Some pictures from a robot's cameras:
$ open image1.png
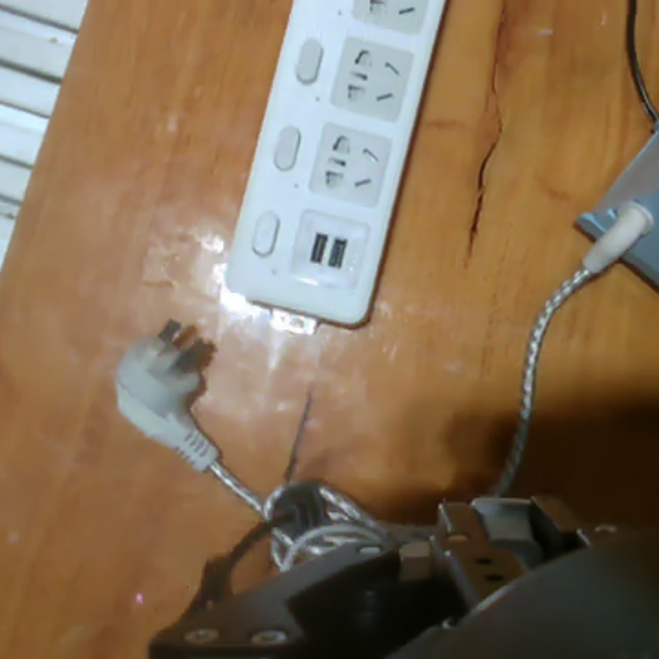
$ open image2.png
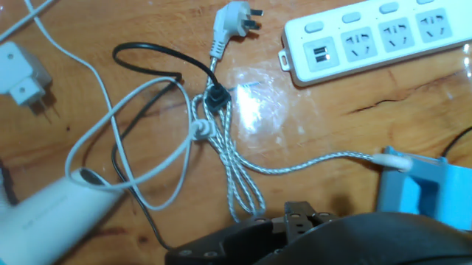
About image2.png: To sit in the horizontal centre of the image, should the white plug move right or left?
right

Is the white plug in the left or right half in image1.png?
left

